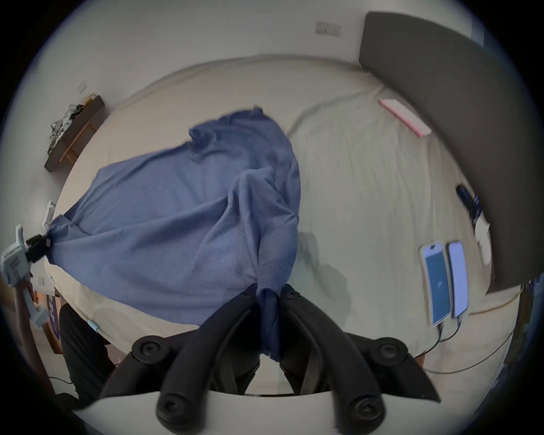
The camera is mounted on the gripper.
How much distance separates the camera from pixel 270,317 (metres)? 0.086m.
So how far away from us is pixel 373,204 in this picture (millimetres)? 242mm.
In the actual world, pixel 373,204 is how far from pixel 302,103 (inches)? 13.5in.
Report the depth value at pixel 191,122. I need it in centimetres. 37.3cm.
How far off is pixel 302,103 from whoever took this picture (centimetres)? 37.8cm.
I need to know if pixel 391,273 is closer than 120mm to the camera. No.
